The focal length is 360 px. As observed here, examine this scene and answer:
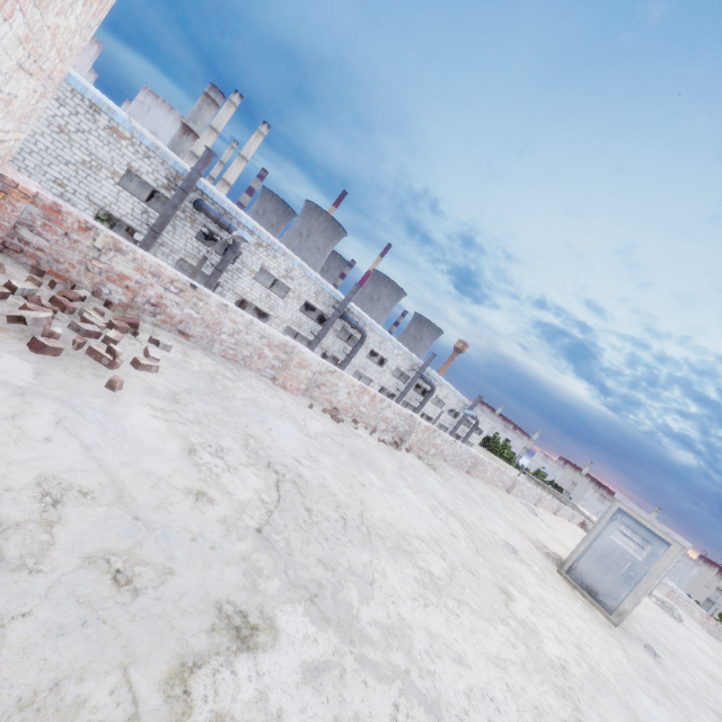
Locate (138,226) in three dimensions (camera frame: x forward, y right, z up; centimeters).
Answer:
(2061, -1272, 770)

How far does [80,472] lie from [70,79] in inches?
903

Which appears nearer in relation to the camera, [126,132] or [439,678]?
[439,678]

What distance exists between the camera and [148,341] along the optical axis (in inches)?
177

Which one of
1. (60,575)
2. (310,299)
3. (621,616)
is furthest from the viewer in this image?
(310,299)

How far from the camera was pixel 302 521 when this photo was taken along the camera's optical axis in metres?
3.28

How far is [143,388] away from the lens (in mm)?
3477

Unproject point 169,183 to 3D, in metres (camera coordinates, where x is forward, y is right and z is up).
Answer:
(20.48, -10.85, 10.08)

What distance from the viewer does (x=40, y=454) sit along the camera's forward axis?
2096 millimetres

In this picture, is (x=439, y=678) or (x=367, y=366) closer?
(x=439, y=678)

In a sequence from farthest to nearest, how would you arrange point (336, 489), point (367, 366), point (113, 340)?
point (367, 366)
point (336, 489)
point (113, 340)

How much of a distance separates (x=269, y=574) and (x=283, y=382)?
14.3 ft

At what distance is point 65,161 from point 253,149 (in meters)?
67.6

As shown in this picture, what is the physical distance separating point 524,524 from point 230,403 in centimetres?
1078

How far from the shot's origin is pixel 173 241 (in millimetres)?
21891

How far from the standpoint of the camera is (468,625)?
143 inches

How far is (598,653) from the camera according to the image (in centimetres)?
544

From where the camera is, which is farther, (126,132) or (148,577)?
(126,132)

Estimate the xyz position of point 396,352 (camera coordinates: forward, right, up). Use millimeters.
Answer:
(36906, 3633, 865)

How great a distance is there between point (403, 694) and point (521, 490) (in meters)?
17.0

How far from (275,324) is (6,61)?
2668 centimetres

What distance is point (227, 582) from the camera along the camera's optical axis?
85.6 inches

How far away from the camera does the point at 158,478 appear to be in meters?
2.55
